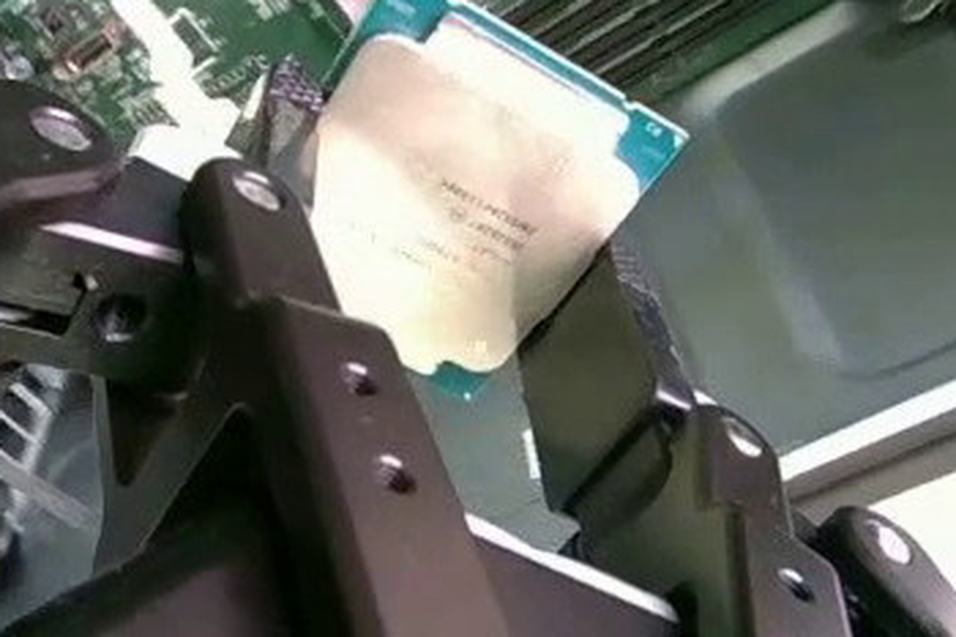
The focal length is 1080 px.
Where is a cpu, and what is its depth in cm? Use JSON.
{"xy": [479, 211], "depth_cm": 14.5}
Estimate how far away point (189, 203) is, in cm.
11.2
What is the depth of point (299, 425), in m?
0.080
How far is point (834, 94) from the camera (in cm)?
27.2
